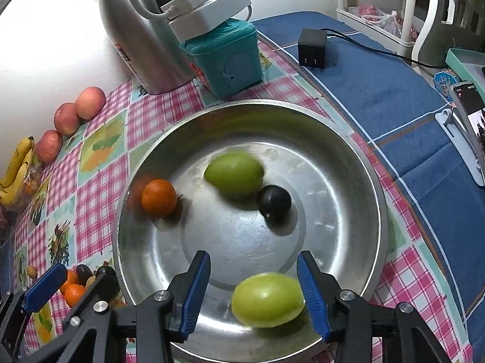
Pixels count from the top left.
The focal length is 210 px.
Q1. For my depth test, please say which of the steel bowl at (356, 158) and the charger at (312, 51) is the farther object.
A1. The charger

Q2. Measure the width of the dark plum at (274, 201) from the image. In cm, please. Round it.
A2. About 3cm

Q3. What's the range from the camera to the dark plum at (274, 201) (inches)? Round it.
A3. About 6in

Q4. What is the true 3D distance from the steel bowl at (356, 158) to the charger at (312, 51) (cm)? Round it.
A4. About 18cm

